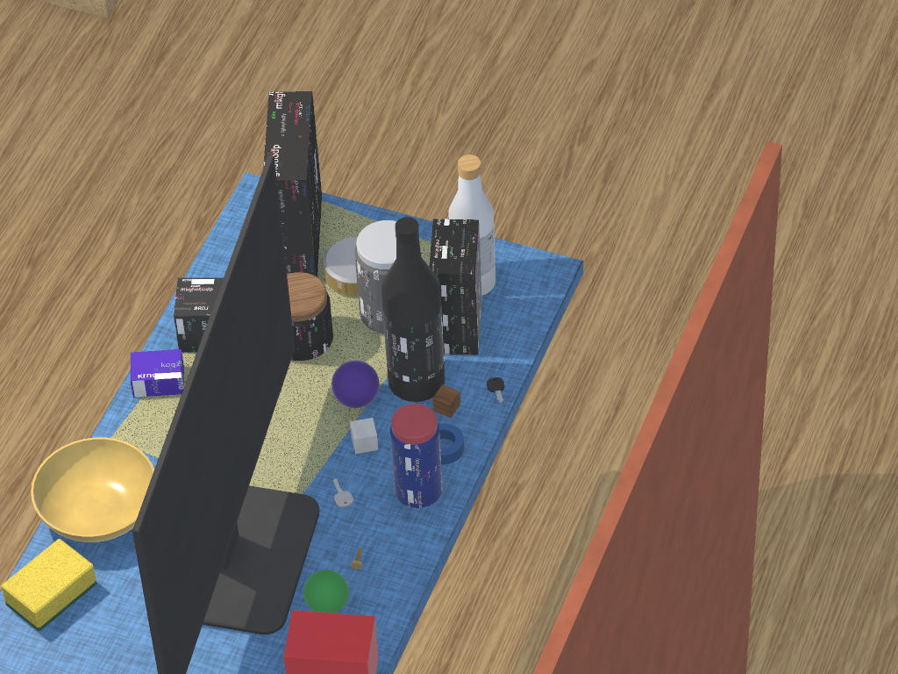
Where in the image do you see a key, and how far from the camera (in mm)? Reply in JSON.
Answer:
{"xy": [342, 497], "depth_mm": 4029}

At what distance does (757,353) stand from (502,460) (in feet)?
3.66

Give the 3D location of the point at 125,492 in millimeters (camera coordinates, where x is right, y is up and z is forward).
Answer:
(-418, -201, 4043)

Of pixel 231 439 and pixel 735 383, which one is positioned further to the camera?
pixel 735 383

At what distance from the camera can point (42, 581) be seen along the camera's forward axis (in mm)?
3910

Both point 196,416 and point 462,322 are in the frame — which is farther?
point 462,322

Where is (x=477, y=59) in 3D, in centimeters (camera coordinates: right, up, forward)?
(5.4, 52.4, 590.4)

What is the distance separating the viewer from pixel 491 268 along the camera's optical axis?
422.6 cm

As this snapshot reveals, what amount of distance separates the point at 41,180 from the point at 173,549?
2.22 meters

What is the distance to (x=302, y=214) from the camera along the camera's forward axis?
4.17 metres

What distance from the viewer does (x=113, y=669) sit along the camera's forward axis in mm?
3869

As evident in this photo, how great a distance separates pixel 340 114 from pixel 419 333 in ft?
6.05

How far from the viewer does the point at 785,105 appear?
5.80 meters

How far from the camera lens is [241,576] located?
3943mm

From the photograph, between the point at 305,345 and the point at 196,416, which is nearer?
the point at 196,416

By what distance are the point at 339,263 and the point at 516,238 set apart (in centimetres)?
138.0

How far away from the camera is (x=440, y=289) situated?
4085 millimetres

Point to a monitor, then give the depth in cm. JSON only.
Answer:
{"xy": [211, 457], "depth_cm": 373.8}

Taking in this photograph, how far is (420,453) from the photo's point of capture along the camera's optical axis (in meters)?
3.93
